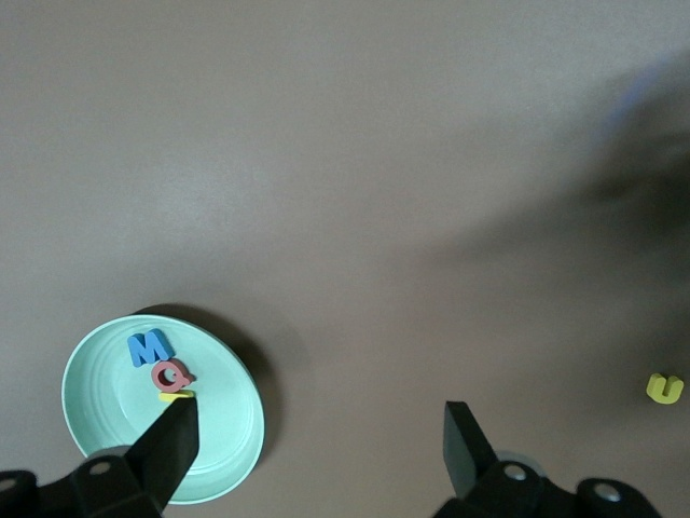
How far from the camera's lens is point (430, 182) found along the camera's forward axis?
344 mm

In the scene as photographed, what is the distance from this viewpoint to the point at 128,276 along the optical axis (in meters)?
0.389

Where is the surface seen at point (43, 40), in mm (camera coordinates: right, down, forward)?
(-255, -186, 347)

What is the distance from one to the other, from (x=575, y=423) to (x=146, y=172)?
44.7cm

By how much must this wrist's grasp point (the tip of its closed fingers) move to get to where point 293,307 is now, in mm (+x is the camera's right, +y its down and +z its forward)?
(-39, -23, 215)

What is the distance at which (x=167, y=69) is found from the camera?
0.343 meters

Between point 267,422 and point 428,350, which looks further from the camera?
point 267,422

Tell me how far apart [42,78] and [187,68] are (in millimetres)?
129

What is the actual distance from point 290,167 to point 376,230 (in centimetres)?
9.0

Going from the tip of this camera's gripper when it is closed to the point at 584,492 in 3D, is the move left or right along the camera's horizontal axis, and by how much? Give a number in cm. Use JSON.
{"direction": "right", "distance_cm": 6.5}

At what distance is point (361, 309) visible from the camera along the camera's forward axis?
37.4 cm

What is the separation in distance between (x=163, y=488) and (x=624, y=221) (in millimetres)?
366

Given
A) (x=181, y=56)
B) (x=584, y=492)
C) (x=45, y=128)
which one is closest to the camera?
(x=584, y=492)

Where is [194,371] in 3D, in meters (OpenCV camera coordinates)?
(-0.148, 0.104, 0.400)

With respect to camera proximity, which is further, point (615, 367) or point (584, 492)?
point (615, 367)

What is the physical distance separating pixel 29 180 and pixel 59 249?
6.6 cm

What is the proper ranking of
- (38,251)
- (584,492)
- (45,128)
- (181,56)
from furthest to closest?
(38,251), (45,128), (181,56), (584,492)

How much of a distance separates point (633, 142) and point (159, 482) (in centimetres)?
37.7

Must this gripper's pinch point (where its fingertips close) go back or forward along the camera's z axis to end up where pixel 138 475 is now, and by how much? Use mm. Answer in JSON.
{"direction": "back", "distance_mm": 54}

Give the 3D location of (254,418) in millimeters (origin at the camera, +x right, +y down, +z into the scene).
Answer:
(-88, 146, 394)

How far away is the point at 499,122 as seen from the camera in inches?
12.91

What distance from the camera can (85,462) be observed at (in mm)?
105

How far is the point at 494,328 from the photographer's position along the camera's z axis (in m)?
0.367

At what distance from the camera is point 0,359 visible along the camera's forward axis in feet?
1.389

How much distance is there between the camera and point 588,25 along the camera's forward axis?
307mm

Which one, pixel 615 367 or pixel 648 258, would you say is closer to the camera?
pixel 648 258

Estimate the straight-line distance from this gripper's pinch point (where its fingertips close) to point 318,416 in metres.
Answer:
0.253
